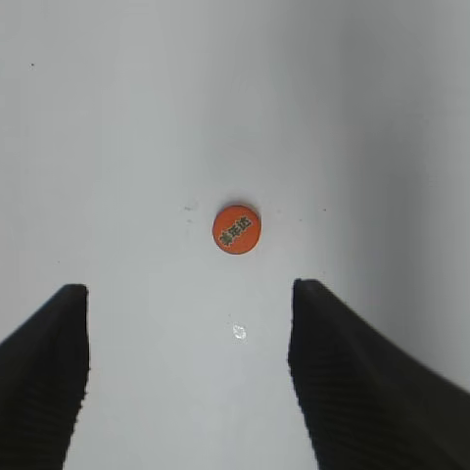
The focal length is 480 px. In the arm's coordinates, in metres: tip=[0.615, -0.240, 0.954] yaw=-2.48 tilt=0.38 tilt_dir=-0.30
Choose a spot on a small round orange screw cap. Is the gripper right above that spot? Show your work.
Small round orange screw cap: pixel (237, 227)
Spot straight below the gripper: (246, 229)
Error right in the picture: about -0.005 m
Error up in the picture: about 0.001 m
Picture right, in the arm's axes = (cos(yaw), sin(yaw)) = (cos(-2.48), sin(-2.48)) = (-0.789, -0.614)
Picture up, in the arm's axes = (-sin(yaw), cos(yaw)) = (0.614, -0.789)
Move = error right * picture right + error up * picture up = -0.005 * (-0.789, -0.614) + 0.001 * (0.614, -0.789) = (0.005, 0.002) m
New position = tip + move = (0.615, -0.240) + (0.005, 0.002) = (0.620, -0.238) m
Distance to move = sqrt(0.005^2 + 0.002^2) = 0.005 m
Lined up (within 0.02 m)? 0.005 < 0.02, so yes
